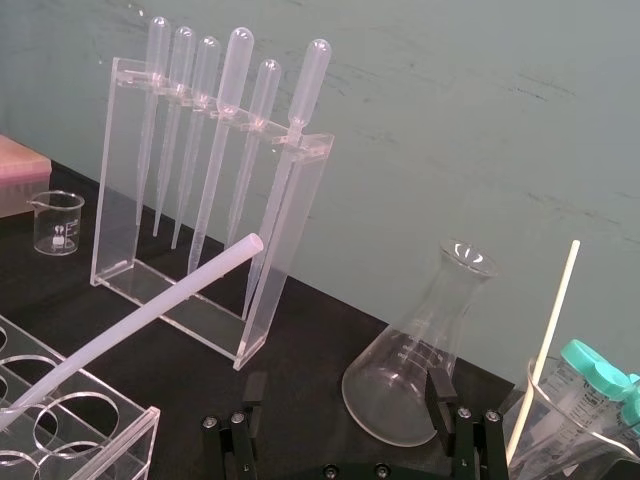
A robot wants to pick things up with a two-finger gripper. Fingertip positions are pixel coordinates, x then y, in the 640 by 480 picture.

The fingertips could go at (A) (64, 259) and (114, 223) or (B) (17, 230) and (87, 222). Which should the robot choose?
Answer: B

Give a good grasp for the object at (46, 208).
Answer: [[14, 226], [95, 230]]

